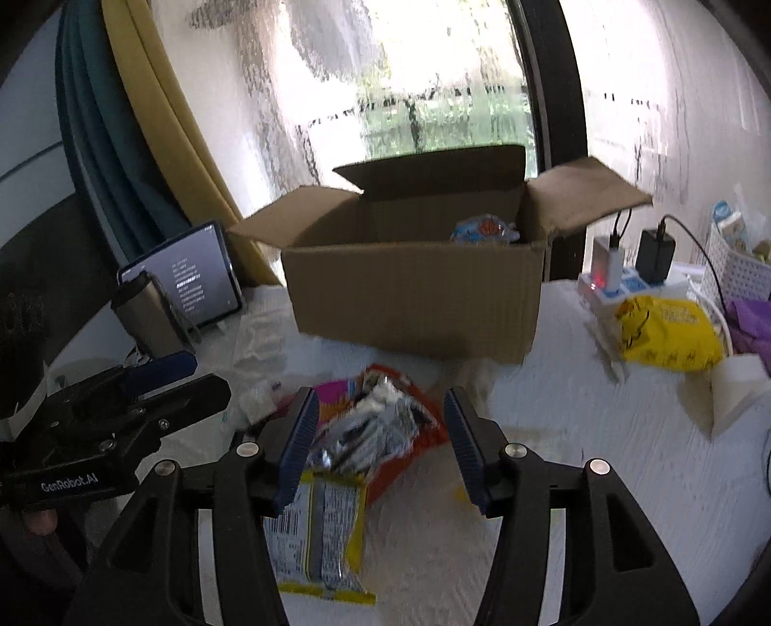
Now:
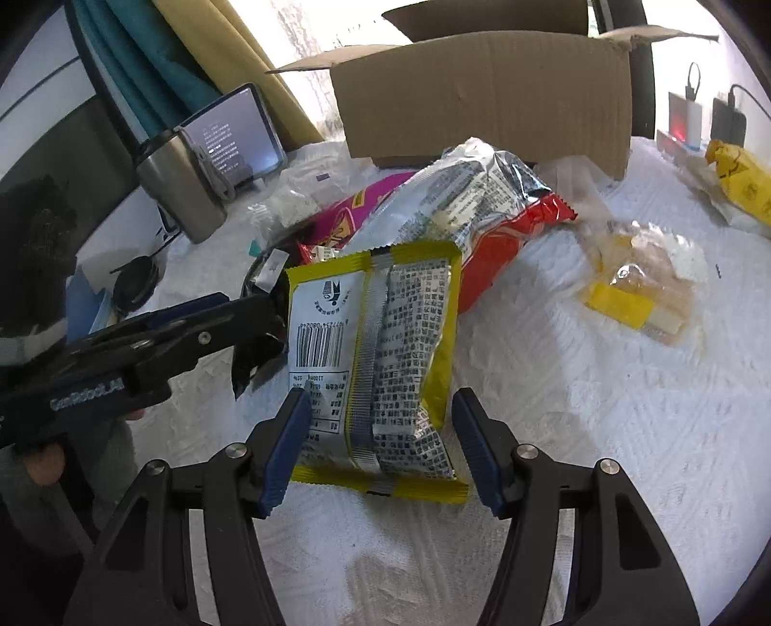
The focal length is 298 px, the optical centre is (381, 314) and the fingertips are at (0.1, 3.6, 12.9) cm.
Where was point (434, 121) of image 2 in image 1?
[366, 316]
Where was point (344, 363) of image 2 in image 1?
[297, 535]
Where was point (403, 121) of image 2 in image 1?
[340, 312]
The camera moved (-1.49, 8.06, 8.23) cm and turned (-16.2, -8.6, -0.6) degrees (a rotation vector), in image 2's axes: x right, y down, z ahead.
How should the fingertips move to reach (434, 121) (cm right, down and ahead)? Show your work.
In image 1: (366, 316)
Lens distortion: too large to triangulate
Estimated depth ~ 20.9 cm
Right of the camera ~ 4.5 cm
Down from the camera ~ -16.3 cm
Offset = (right, down, depth) - fingertips = (4.5, -16.3, 20.9) - (0.1, 3.6, 12.9) = (4.4, -19.9, 8.0) cm
If I closed now, would that point be between the fingertips? no
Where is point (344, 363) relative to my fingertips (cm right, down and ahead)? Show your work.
In image 1: (297, 535)
Lens distortion: too large to triangulate
Estimated depth ~ 11.4 cm
Right of the camera = (x - centre x) * depth / focal length = (344 - 381) * 11.4 / 298 = -1.4 cm
Down from the camera = (y - centre y) * depth / focal length = (363 - 314) * 11.4 / 298 = 1.9 cm
Offset = (right, down, depth) - fingertips = (-1.4, 1.9, 11.4) - (0.1, 3.6, 12.9) = (-1.5, -1.7, -1.5) cm
If I closed now, would that point be between the fingertips? no
